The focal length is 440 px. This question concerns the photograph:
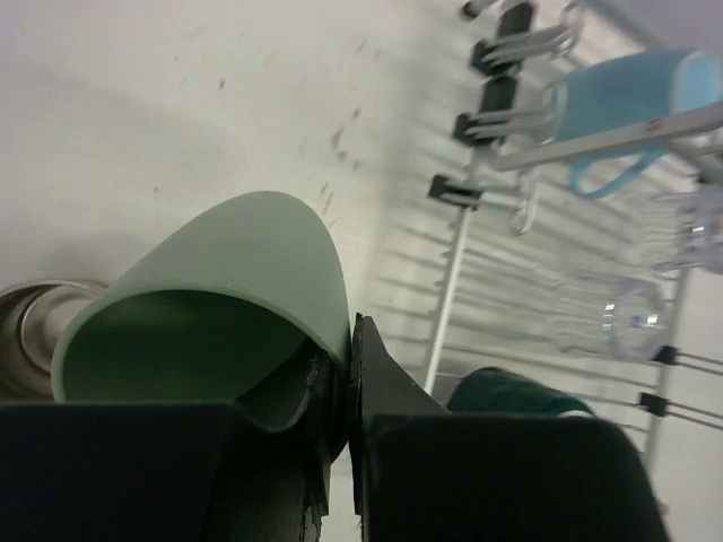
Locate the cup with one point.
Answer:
(215, 305)

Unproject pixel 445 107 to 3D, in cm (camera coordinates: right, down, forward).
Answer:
(6.9, -15.0, 39.4)

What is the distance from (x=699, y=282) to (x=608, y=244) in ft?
0.64

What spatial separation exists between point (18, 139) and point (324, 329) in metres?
0.27

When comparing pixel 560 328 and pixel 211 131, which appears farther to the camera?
pixel 560 328

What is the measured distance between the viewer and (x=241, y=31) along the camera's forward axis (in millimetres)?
317

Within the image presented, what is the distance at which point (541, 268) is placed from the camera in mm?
456

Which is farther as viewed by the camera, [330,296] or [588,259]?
[588,259]

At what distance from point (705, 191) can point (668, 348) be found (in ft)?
0.56

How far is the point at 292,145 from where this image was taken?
33.8cm

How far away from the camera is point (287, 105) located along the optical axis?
0.34m

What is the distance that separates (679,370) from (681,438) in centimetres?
9.6

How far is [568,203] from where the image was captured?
466 mm

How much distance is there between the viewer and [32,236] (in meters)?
0.27

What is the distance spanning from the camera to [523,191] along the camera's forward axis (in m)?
0.29

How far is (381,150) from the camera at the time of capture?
0.37m

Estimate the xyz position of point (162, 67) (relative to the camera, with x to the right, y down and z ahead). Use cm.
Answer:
(-14.1, -14.1, 29.7)

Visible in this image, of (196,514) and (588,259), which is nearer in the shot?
(196,514)
